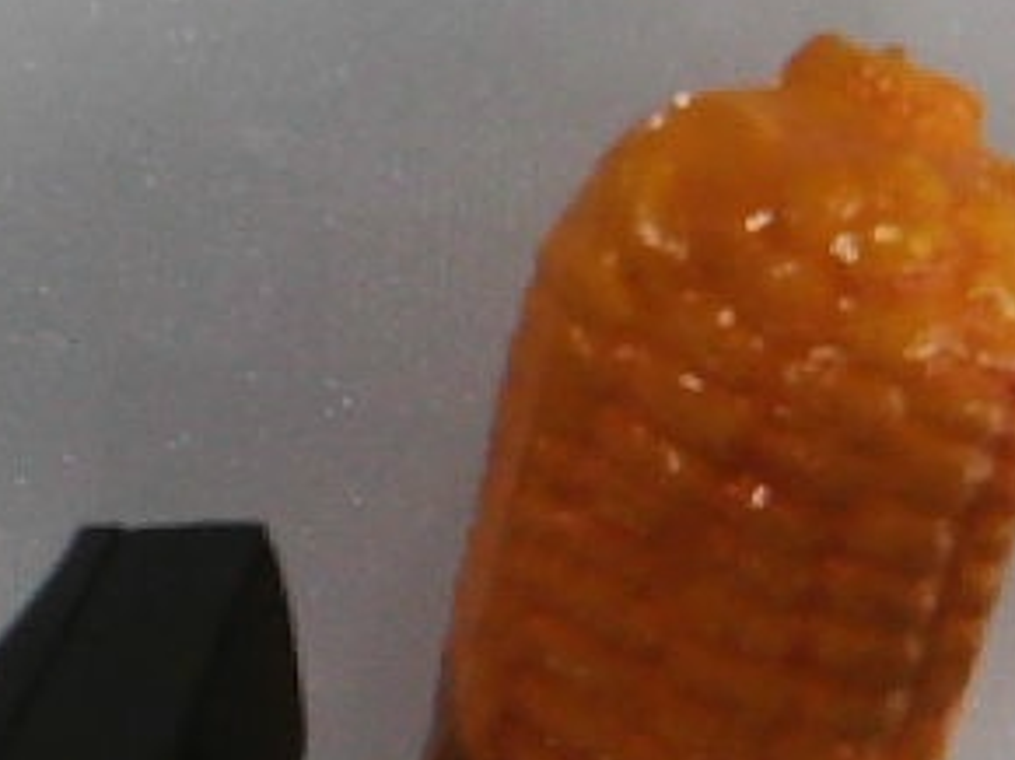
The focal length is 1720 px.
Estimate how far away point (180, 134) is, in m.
0.18
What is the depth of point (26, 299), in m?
0.18
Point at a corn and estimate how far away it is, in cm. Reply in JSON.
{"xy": [799, 351], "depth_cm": 13.1}
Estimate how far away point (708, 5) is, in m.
0.18
